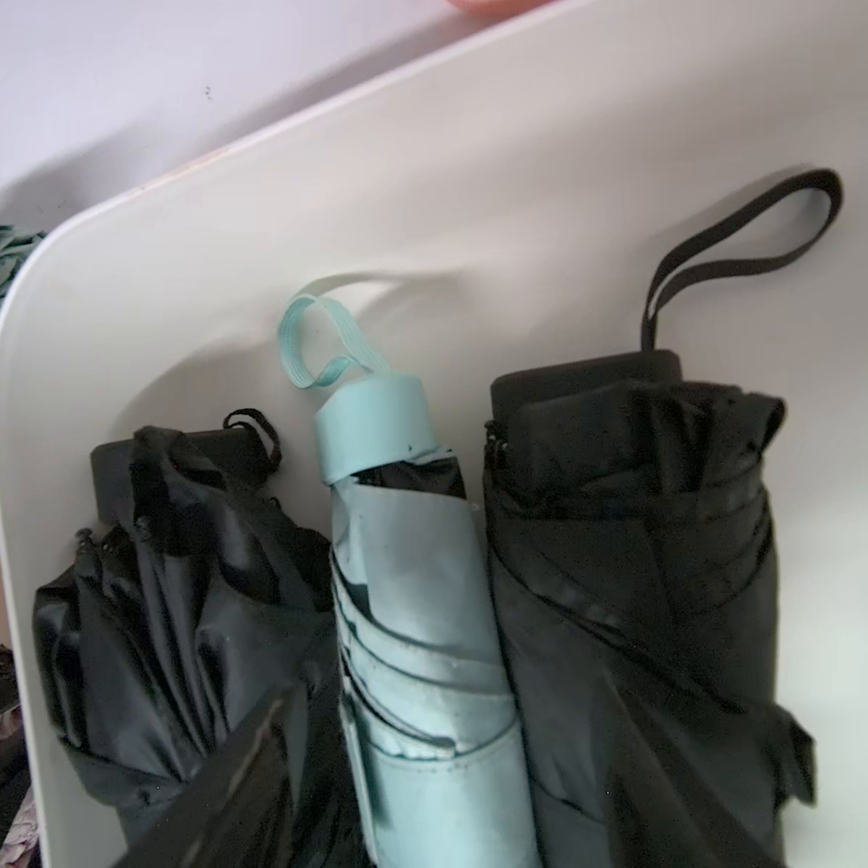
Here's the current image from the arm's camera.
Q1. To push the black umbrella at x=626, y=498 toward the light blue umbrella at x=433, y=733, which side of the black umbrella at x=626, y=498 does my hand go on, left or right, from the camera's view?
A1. right

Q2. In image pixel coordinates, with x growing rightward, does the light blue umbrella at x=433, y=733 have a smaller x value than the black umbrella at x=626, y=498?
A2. yes

